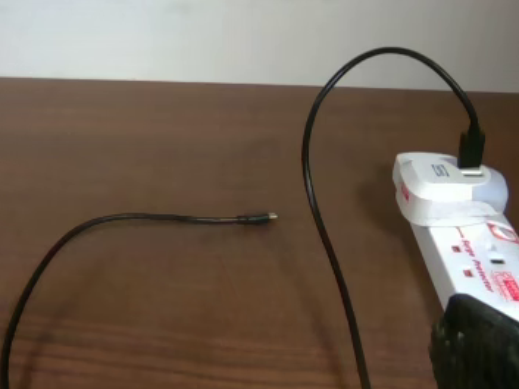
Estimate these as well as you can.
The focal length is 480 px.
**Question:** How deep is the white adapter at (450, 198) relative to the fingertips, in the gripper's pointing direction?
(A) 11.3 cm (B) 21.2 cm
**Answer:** (B) 21.2 cm

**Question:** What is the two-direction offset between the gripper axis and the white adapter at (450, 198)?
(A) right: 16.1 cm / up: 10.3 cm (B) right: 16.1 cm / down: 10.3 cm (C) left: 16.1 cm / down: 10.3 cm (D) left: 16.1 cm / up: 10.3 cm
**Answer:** (B) right: 16.1 cm / down: 10.3 cm

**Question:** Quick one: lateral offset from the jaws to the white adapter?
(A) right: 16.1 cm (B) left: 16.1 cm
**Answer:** (A) right: 16.1 cm

